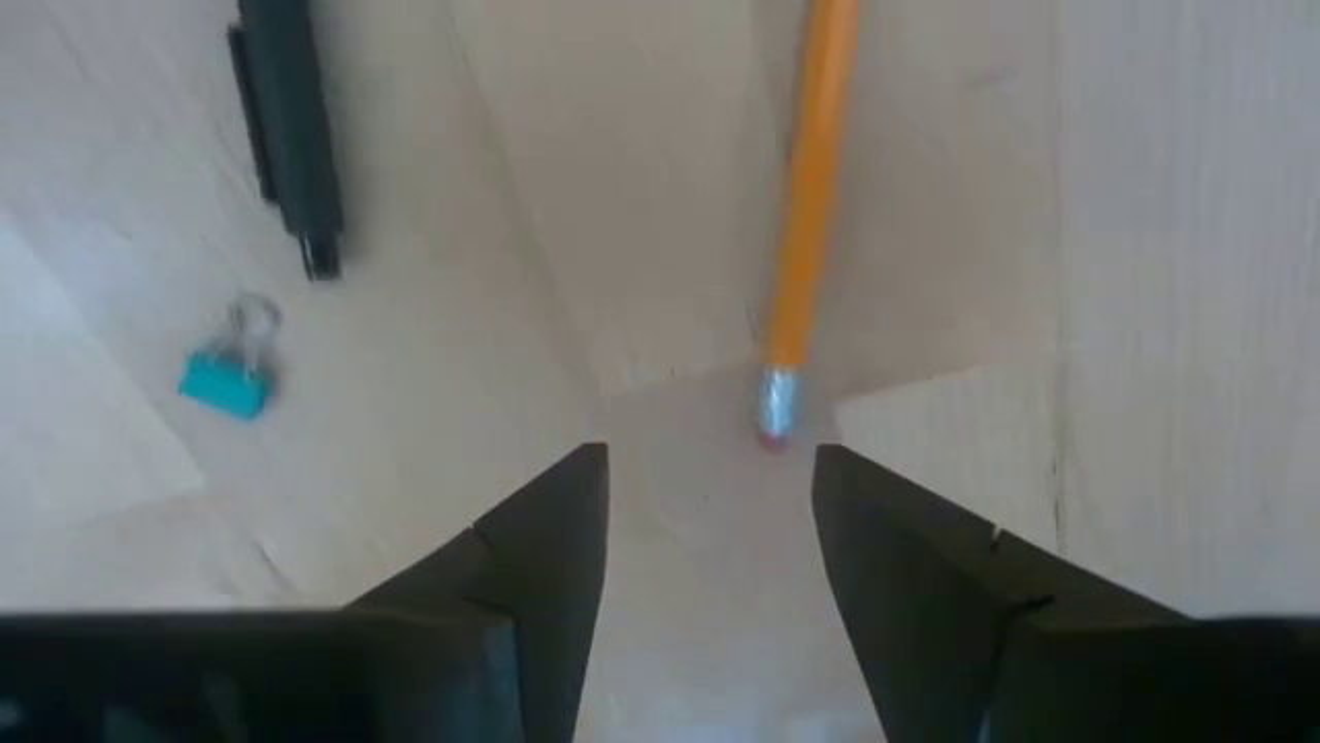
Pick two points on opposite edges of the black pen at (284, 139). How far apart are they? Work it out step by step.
Real size ≈ 1.3 cm
Endpoints: (251, 146), (330, 131)
Size in pixels = sqrt((330 - 251)^2 + (146 - 131)^2) = 80 px
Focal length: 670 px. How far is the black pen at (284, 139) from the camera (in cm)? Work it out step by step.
Depth = focal length * real size / size in pixels = 670 * 1.3 / 80 = 10.9 cm
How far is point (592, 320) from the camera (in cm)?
13.0
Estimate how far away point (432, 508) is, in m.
0.150
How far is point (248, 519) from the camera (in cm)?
15.2
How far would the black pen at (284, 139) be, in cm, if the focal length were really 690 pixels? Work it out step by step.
Depth = focal length * real size / size in pixels = 690 * 1.3 / 80 = 11.2 cm
